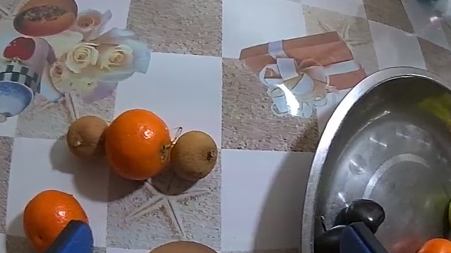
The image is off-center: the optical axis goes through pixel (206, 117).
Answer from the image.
Question: The camera defines the axes x right, y down, z forward. What's the position of the mandarin relative to it in meters?
Answer: -0.036, 0.004, 0.143

Question: I need the 3D location of the checked oilcloth in the camera's coordinate frame (x right, y down, z forward). What is it in meters?
Answer: -0.028, -0.093, 0.201

